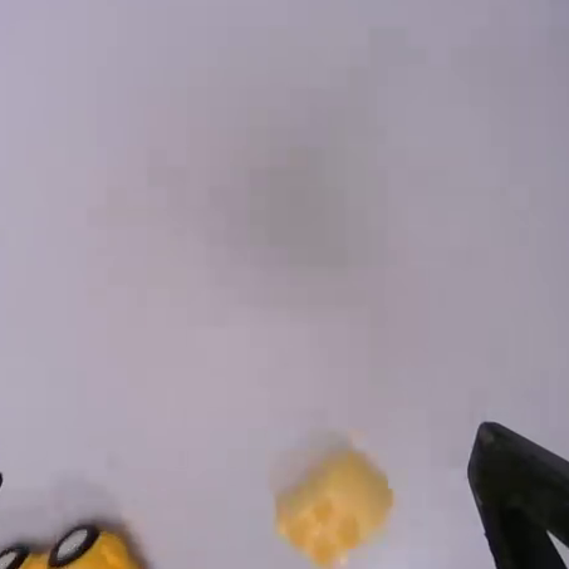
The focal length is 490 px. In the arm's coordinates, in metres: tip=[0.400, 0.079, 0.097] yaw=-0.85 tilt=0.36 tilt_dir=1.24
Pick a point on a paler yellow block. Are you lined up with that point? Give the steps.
Paler yellow block: pixel (341, 505)
Spot straight below the gripper: (286, 310)
Offset right in the image ≈ 0.027 m
Offset up in the image ≈ -0.094 m
Image right, in the arm's axes = (cos(yaw), sin(yaw)) = (cos(-0.85), sin(-0.85)) = (0.660, -0.751)
Image up, in the arm's axes = (-sin(yaw), cos(yaw)) = (0.751, 0.660)
Move = offset right × image right + offset up × image up = 0.027 × (0.660, -0.751) + (-0.094) × (0.751, 0.660) = (-0.053, -0.082) m
New position = tip + move = (0.400, 0.079) + (-0.053, -0.082) = (0.347, -0.003) m
Distance to move = √((-0.053)² + (-0.082)²) = 0.098 m
Lined up (within 0.02 m)? 0.098 ≥ 0.02, so no
